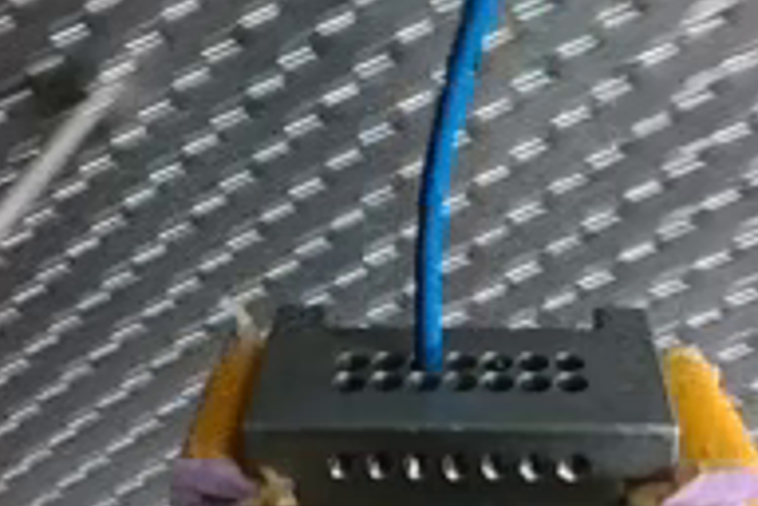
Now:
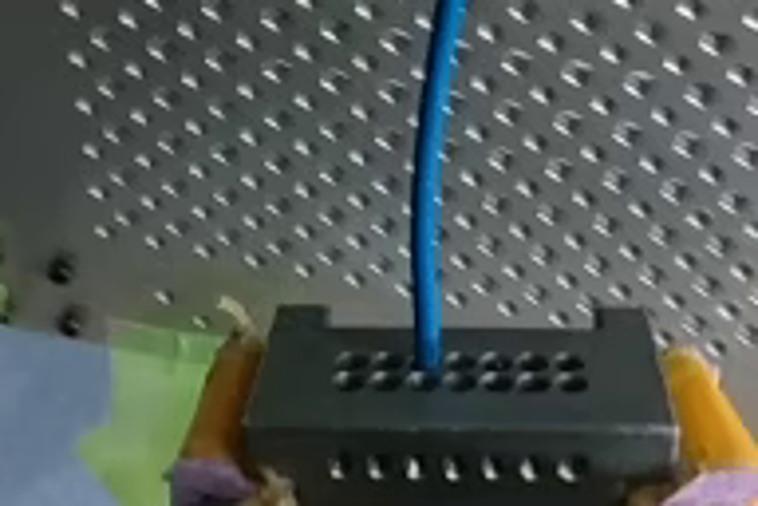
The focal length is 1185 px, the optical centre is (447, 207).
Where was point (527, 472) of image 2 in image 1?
moved
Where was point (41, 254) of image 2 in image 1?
out of view
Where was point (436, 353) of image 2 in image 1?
on the gripper
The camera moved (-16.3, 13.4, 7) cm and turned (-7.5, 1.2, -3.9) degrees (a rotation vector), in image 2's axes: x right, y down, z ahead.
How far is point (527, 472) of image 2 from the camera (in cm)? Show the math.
In image 1: it moved, so can't triangulate
Depth by eye: about 11.4 cm
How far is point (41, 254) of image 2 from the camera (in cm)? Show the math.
In image 1: out of view, so can't triangulate
Depth by eye: about 48.1 cm
